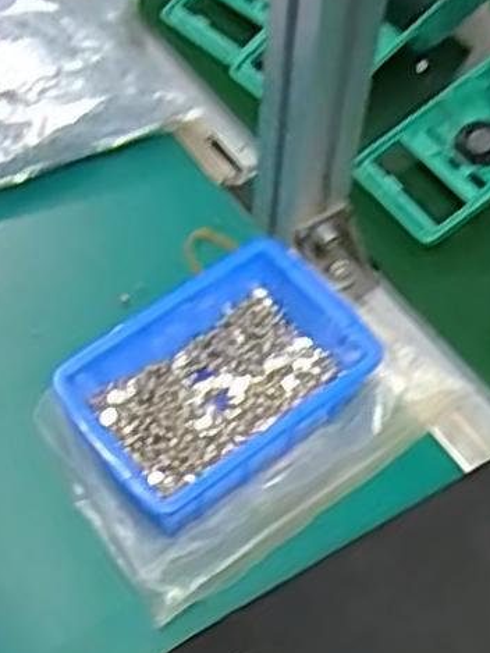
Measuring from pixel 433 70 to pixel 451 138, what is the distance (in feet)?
0.263

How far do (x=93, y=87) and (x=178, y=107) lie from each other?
0.198ft

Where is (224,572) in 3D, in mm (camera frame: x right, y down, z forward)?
(-10, 120, 462)

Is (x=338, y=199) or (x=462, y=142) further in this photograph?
(x=462, y=142)

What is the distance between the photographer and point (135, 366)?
0.504 m

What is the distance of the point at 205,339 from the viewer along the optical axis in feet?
1.751

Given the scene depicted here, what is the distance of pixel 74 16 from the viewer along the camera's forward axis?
2.073 feet

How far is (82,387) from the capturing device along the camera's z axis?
0.482m

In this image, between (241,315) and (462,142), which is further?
(462,142)

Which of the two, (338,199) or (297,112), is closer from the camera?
(297,112)

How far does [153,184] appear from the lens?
0.607m

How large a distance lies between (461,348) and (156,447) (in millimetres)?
210

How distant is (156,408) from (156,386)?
0.014 metres

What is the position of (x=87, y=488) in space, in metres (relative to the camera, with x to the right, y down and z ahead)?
(-0.080, 0.082, 0.477)

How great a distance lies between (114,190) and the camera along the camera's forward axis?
611 mm

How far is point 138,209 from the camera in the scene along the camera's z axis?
0.602 metres

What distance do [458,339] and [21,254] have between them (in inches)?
10.84

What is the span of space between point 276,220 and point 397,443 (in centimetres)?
14.7

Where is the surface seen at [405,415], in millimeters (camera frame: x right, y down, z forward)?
(86, 48, 513)

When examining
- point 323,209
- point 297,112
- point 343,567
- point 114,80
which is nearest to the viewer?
point 343,567

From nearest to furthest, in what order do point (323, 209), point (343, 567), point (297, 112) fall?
point (343, 567)
point (297, 112)
point (323, 209)

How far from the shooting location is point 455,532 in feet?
1.500

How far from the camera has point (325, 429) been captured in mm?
513
